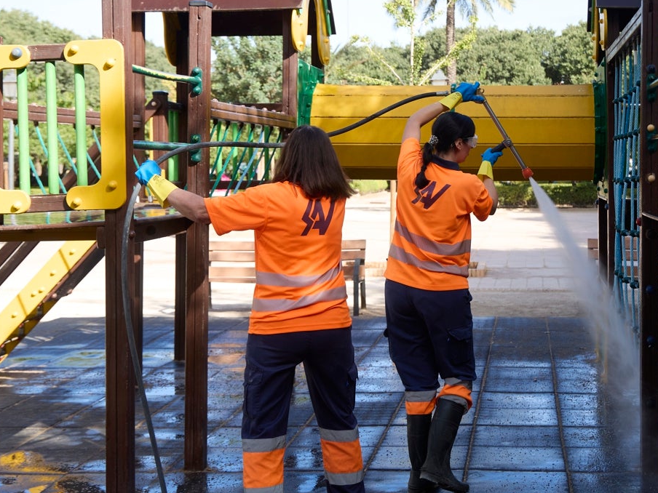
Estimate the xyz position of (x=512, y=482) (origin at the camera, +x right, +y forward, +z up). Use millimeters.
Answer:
(990, 5256, -1273)

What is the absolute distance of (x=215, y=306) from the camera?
44.1 ft

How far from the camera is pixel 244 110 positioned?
6.56 m

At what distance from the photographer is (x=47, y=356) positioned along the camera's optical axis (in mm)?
9641

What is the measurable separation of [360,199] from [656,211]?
39.6 meters

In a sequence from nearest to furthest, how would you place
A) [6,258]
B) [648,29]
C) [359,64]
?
1. [648,29]
2. [6,258]
3. [359,64]

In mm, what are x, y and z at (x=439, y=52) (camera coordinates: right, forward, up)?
(6518, 57797, 11466)

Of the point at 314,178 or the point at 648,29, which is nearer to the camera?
the point at 314,178

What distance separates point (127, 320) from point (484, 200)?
1.90 m

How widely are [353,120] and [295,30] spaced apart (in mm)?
905

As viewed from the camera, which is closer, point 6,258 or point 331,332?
point 331,332

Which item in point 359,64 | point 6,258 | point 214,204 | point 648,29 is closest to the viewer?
point 214,204

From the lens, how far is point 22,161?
4502 millimetres

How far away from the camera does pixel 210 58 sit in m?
5.60

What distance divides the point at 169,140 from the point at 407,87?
10.4 ft

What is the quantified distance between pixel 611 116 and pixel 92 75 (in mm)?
51920

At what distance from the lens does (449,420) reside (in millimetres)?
4971

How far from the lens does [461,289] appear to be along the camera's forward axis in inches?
195

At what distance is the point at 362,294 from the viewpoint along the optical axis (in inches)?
502

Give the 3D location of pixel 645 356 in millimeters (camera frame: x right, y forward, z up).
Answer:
(1804, 5574, -629)

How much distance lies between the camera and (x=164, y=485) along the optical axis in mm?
3930

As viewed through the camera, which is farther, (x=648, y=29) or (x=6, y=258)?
(x=6, y=258)

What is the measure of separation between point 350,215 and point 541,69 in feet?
83.0
